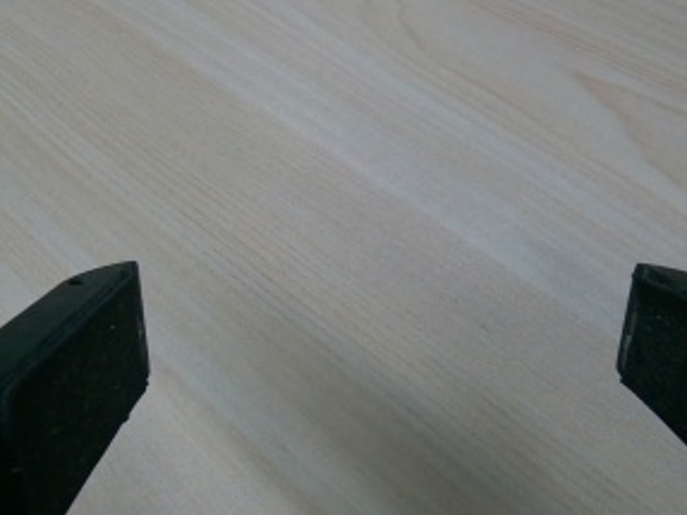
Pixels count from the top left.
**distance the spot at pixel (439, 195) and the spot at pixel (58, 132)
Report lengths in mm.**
134 millimeters

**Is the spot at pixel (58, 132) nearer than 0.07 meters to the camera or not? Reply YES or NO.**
NO

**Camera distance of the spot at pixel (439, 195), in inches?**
6.2 inches

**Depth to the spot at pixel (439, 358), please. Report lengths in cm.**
14.3 centimeters

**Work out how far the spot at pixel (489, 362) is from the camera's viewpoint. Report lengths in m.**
0.141 meters

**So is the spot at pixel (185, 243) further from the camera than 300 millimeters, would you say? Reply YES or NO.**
NO

